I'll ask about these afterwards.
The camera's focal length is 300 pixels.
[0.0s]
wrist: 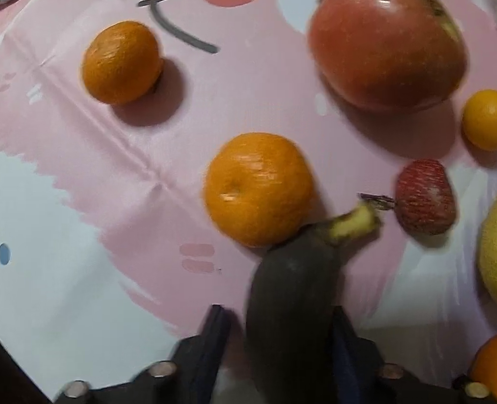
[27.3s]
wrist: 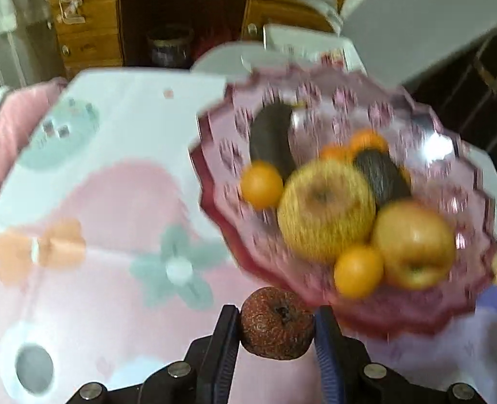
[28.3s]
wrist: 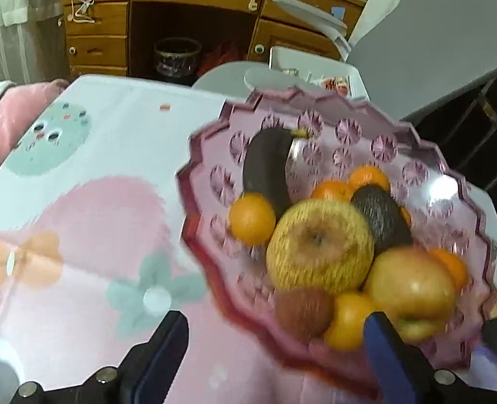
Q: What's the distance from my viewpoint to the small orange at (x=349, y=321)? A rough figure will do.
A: 15 cm
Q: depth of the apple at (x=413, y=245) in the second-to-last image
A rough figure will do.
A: 16 cm
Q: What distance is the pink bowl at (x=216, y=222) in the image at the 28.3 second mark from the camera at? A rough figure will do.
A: 19 cm
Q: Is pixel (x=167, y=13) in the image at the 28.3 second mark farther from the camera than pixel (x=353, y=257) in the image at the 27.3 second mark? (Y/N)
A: Y
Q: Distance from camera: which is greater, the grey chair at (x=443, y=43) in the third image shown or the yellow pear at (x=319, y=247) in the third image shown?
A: The grey chair
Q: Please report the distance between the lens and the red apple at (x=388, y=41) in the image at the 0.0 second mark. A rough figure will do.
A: 8 cm
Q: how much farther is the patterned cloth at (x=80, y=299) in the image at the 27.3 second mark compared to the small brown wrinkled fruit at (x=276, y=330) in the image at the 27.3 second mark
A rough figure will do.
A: 9 cm
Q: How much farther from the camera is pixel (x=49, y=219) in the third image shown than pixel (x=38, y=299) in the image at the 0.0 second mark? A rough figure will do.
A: 9 cm
